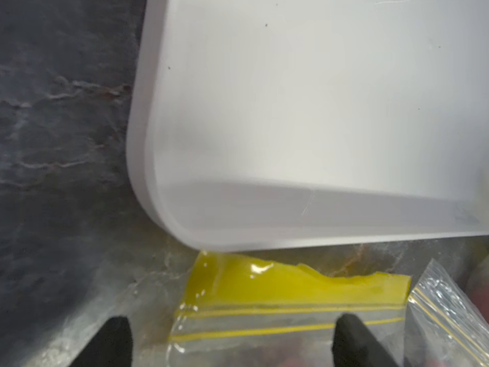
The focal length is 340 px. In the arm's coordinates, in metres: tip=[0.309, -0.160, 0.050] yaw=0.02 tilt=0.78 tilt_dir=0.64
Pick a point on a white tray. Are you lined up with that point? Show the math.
White tray: pixel (338, 109)
Where the gripper would land if lowered straight down: (167, 292)
Offset right in the image: about 0.087 m
Offset up in the image: about 0.061 m
Image right, in the arm's axes = (cos(yaw), sin(yaw)) = (cos(0.02), sin(0.02)) = (1.000, 0.020)
Image up, in the arm's axes = (-sin(yaw), cos(yaw)) = (-0.020, 1.000)
Move = offset right * image right + offset up * image up = 0.087 * (1.000, 0.020) + 0.061 * (-0.020, 1.000) = (0.086, 0.063) m
New position = tip + move = (0.309, -0.160) + (0.086, 0.063) = (0.395, -0.097) m
Distance to move = sqrt(0.086^2 + 0.063^2) = 0.107 m
Lined up (within 0.02 m)? 0.107 >= 0.02, so no
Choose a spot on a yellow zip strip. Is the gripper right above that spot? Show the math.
Yellow zip strip: pixel (209, 333)
Where the gripper would land if lowered straight down: (167, 292)
Offset right in the image: about 0.013 m
Offset up in the image: about -0.015 m
Image right, in the arm's axes = (cos(yaw), sin(yaw)) = (cos(0.02), sin(0.02)) = (1.000, 0.020)
Image up, in the arm's axes = (-sin(yaw), cos(yaw)) = (-0.020, 1.000)
Move = offset right * image right + offset up * image up = 0.013 * (1.000, 0.020) + (-0.015) * (-0.020, 1.000) = (0.013, -0.015) m
New position = tip + move = (0.309, -0.160) + (0.013, -0.015) = (0.322, -0.175) m
Distance to move = sqrt(0.013^2 + (-0.015)^2) = 0.01985 m
Lined up (within 0.02 m)? 0.01985 < 0.02, so yes
